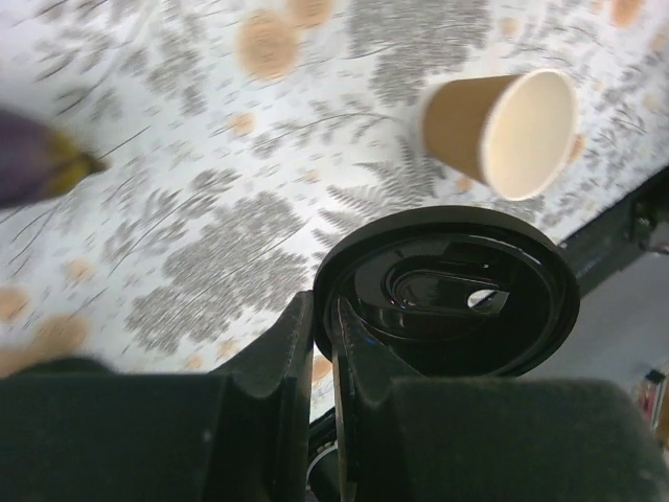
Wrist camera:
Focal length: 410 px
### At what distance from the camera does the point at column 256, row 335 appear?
roughly 35.3 cm

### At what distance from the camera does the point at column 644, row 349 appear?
roughly 77.3 cm

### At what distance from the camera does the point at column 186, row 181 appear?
roughly 27.6 cm

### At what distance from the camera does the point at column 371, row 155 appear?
roughly 33.2 cm

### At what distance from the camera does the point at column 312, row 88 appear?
roughly 28.9 cm

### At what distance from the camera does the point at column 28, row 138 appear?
roughly 19.2 cm

